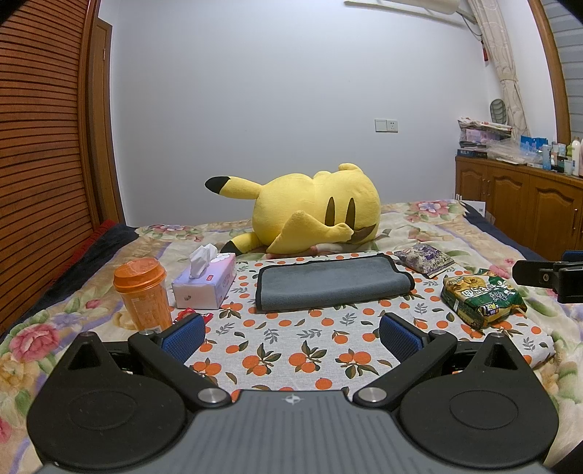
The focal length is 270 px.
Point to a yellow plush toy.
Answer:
(313, 212)

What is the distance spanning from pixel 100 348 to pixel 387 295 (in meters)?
0.49

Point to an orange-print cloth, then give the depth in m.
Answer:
(292, 350), 0.381 m

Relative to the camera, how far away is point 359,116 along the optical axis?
1679mm

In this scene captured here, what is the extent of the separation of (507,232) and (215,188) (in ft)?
5.46

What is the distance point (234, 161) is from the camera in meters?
1.75

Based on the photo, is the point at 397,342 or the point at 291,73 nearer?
the point at 397,342

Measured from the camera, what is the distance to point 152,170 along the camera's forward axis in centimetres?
172.5

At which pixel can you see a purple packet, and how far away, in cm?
(425,261), 57.4 cm

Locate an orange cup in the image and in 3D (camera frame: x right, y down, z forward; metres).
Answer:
(144, 294), at (-0.206, 0.058, 0.332)

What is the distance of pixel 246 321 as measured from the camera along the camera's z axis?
0.46 m

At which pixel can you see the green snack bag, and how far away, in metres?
(481, 295), 0.385 metres

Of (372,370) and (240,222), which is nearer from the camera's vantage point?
(372,370)

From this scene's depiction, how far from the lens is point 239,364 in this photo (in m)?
0.35

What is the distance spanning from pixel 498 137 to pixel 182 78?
230.6 cm

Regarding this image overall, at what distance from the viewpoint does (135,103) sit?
1525 millimetres

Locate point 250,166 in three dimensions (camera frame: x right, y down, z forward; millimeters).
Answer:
(-292, -583, 1772)

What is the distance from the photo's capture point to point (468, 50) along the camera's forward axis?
1427 millimetres

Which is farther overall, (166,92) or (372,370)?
(166,92)

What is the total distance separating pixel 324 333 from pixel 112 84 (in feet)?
7.46

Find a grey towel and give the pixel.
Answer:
(333, 283)

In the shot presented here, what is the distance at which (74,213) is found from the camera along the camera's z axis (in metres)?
0.69

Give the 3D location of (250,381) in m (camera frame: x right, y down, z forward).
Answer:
(-0.056, 0.168, 0.323)
